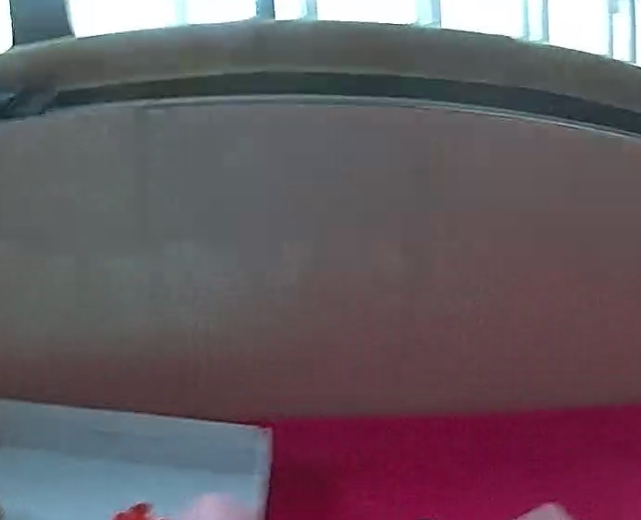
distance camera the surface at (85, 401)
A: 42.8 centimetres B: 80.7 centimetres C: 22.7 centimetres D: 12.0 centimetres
A
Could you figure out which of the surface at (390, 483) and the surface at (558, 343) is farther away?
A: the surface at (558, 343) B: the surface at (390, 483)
A
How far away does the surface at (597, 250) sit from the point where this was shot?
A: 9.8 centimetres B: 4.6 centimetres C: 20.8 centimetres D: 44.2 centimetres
D
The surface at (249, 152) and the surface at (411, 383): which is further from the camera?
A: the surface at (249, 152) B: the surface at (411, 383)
B
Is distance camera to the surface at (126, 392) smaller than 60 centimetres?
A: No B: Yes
B
